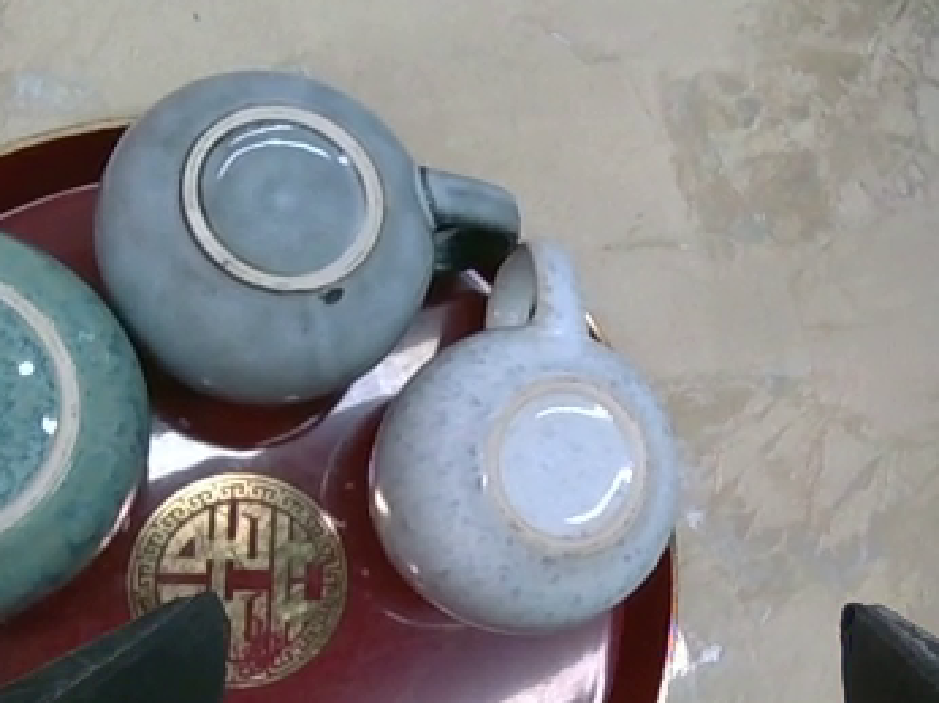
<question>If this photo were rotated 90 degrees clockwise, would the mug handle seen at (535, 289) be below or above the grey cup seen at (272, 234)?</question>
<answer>below</answer>
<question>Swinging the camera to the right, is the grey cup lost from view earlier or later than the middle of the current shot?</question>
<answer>earlier</answer>
